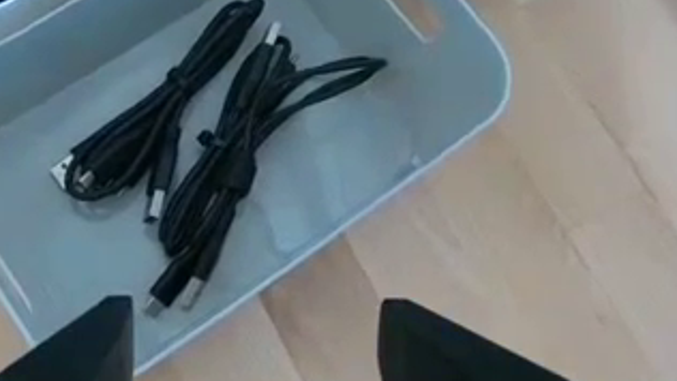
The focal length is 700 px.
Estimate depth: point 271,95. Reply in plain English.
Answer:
Close to 31.9cm.
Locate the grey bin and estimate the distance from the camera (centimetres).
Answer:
442,20, 28.0cm
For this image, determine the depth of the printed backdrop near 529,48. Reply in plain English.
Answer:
I can't spot any printed backdrop.
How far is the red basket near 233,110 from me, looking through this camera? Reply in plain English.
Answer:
No red basket in view, so I can't say.
